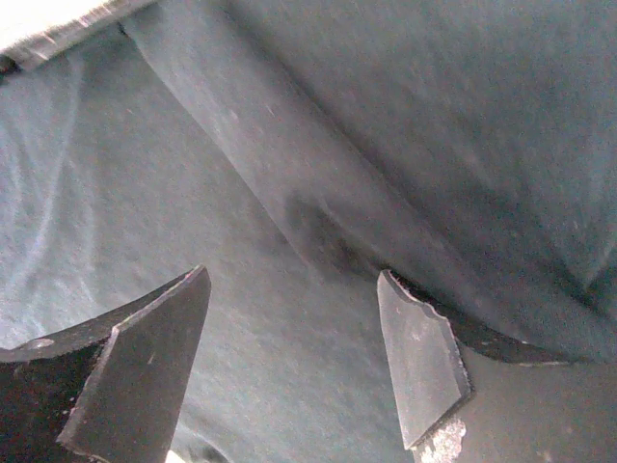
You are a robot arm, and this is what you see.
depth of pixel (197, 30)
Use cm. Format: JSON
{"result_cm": 15.8}
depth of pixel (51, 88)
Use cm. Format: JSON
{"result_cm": 22.1}
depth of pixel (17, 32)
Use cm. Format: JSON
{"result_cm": 13.2}
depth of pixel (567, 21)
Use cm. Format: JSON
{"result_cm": 9.9}
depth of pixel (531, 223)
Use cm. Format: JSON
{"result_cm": 12.0}
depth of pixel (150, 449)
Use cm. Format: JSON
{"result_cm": 9.5}
